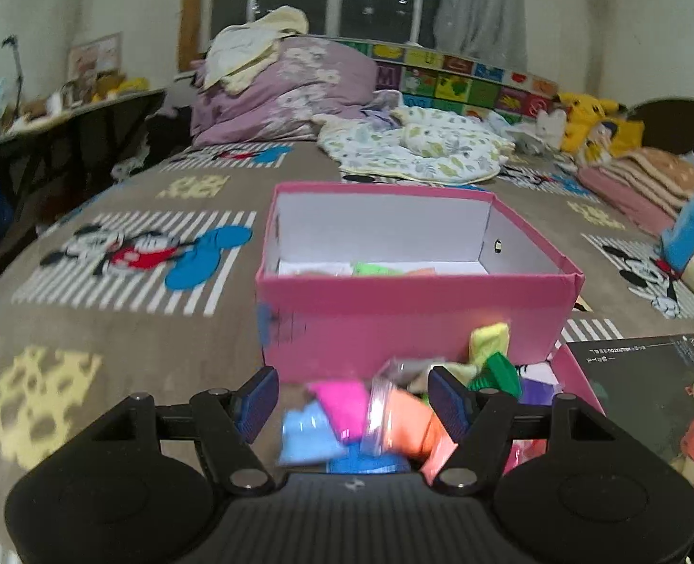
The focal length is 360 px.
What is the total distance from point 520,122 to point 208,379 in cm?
198.3

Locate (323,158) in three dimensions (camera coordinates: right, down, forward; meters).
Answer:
(-0.066, -0.345, 0.952)

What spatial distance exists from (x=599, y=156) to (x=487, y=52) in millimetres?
747

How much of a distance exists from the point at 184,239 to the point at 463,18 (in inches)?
65.03

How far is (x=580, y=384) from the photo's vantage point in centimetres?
27.1

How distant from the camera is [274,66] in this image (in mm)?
1077

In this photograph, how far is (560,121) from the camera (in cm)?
148.1

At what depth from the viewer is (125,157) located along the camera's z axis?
1628 millimetres

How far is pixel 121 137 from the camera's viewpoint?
1.562 metres

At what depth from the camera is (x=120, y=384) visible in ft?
0.863

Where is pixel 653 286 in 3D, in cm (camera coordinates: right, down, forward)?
(57.9, 0.5, 48.9)

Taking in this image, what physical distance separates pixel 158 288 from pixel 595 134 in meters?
1.786

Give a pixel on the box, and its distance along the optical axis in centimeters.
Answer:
[414, 313], 26.0 centimeters

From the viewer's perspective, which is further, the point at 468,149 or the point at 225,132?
the point at 225,132

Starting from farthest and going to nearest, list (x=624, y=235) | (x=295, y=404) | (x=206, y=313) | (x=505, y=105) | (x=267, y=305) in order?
(x=505, y=105) → (x=624, y=235) → (x=206, y=313) → (x=295, y=404) → (x=267, y=305)

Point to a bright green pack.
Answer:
[374, 269]

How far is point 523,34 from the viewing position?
1362 millimetres

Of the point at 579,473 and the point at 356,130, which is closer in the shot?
the point at 579,473

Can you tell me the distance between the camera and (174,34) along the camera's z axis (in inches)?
52.64
